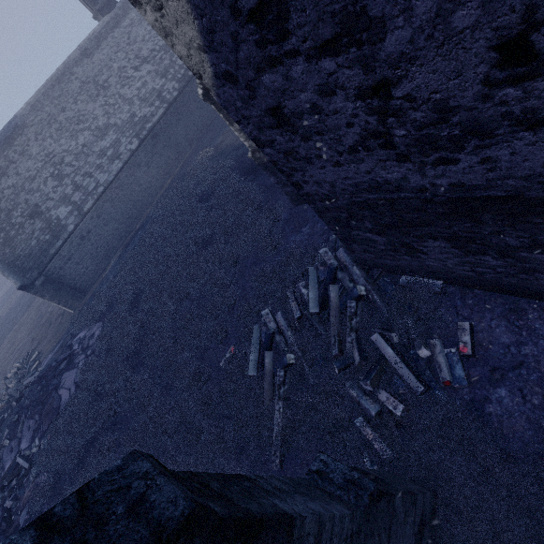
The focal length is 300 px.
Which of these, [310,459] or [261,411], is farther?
[261,411]

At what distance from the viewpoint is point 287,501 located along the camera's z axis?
206cm

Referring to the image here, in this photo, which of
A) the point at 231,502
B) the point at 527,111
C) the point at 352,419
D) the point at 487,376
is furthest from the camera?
the point at 352,419

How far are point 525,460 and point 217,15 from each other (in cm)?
560

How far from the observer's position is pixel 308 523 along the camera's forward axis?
1.91 metres

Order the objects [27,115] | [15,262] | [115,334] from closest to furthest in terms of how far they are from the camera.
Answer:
[115,334] < [15,262] < [27,115]

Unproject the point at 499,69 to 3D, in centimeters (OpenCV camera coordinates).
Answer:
(150, -134, 191)

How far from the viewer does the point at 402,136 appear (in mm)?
2808

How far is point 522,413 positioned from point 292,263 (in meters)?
5.01

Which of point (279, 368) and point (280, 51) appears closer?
point (280, 51)

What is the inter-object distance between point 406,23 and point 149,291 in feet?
41.9

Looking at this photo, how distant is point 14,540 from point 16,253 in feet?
75.1

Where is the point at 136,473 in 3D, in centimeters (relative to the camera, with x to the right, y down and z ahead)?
(-71, 106, 162)

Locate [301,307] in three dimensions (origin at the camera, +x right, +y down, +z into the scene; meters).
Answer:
(0.67, 0.80, 6.81)

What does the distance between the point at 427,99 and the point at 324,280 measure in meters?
4.31

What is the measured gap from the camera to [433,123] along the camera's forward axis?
2508 mm

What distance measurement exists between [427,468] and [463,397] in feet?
3.43

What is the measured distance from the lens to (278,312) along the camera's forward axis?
6.77 metres

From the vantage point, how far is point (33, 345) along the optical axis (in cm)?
2221

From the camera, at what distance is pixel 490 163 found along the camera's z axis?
2582 millimetres

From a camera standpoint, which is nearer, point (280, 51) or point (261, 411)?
point (280, 51)

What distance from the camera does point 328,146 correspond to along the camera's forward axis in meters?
3.52

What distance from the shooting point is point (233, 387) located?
22.7 feet
